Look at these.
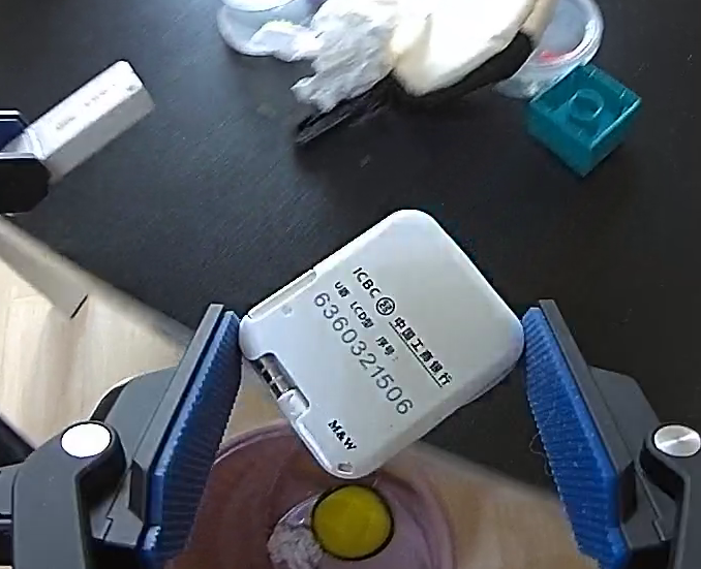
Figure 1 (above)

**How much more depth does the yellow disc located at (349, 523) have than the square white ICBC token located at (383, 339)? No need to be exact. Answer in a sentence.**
The yellow disc located at (349, 523) sits deeper in the scene than the square white ICBC token located at (383, 339), by 47 centimetres.

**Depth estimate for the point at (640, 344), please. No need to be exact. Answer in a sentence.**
From the lens, the point at (640, 344) is about 20 centimetres away.

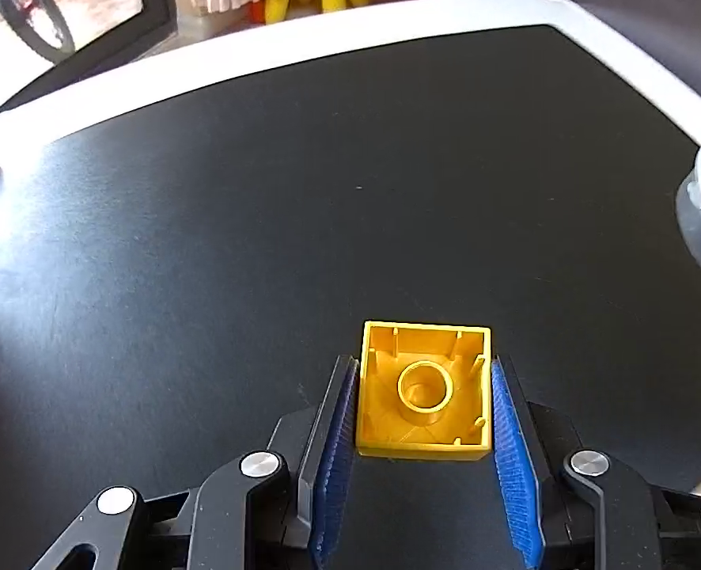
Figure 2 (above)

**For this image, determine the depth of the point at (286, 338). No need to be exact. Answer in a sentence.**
The point at (286, 338) is at a depth of 26 centimetres.

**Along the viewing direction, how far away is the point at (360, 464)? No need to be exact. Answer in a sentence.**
The camera is separated from the point at (360, 464) by 22 centimetres.

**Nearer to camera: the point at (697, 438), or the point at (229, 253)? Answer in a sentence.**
Of the point at (697, 438) and the point at (229, 253), nearest the camera position is the point at (697, 438).

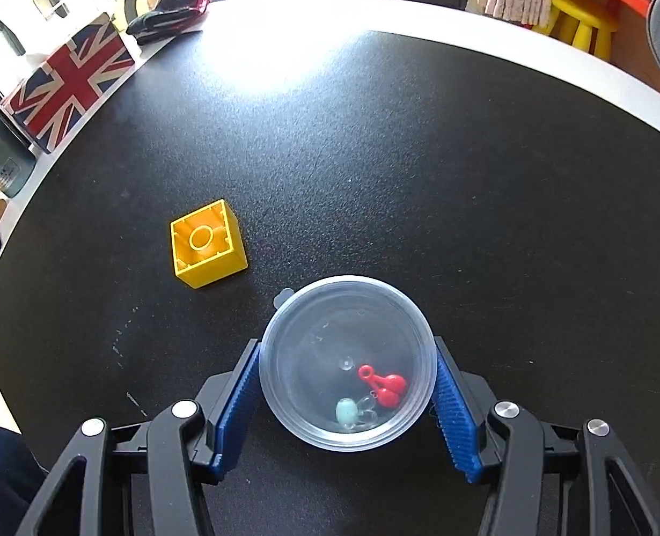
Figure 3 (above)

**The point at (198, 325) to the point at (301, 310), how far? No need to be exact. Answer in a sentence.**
Taking depth into account, the point at (198, 325) and the point at (301, 310) are 7 centimetres apart.

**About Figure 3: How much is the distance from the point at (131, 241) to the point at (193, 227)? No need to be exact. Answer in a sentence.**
The actual distance between the point at (131, 241) and the point at (193, 227) is close to 7 centimetres.

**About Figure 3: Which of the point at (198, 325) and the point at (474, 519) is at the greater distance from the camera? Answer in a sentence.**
From the camera's viewpoint, the farther of the point at (198, 325) and the point at (474, 519) is the point at (198, 325).

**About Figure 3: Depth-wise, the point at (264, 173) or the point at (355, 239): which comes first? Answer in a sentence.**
Checking the point at (264, 173) against the point at (355, 239), the one with less depth is the point at (355, 239).

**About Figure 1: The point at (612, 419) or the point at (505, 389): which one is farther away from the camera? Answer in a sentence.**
Seen from the camera, of the point at (612, 419) and the point at (505, 389) the further one is the point at (505, 389).

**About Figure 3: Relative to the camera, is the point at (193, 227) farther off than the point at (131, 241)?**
no

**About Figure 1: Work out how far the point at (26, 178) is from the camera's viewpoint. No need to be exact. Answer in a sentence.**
The point at (26, 178) lies at roughly 16 centimetres from the camera.

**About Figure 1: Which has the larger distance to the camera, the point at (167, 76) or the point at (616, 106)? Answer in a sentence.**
For the point at (167, 76) versus the point at (616, 106), the deeper object is the point at (167, 76).

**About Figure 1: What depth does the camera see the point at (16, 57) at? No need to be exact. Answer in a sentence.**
The point at (16, 57) appears at a camera distance of 32 centimetres.

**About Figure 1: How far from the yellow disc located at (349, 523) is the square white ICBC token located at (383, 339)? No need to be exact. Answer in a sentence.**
The real-world distance between the square white ICBC token located at (383, 339) and the yellow disc located at (349, 523) is approximately 52 centimetres.

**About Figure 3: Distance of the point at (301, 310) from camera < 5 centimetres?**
no

